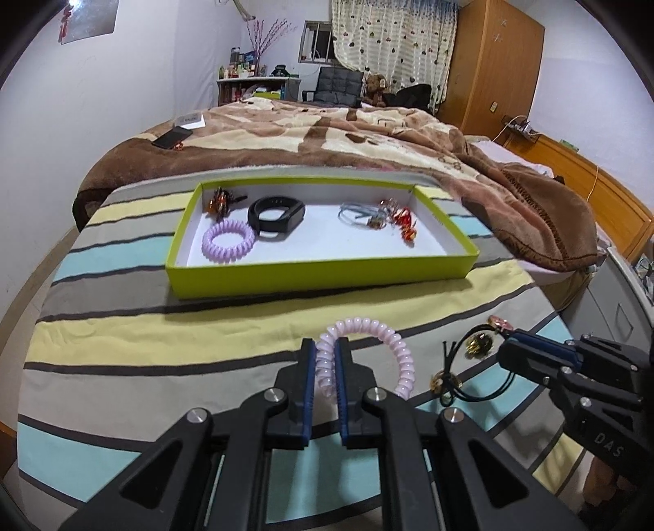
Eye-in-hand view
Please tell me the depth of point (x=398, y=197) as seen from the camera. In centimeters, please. 32.0 cm
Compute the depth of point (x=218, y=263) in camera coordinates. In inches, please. 8.1 in
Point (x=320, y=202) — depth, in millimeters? 300 mm
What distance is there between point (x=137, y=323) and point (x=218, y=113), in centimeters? 108.3 cm
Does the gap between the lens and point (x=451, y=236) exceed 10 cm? yes
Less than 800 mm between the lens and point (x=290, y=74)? no
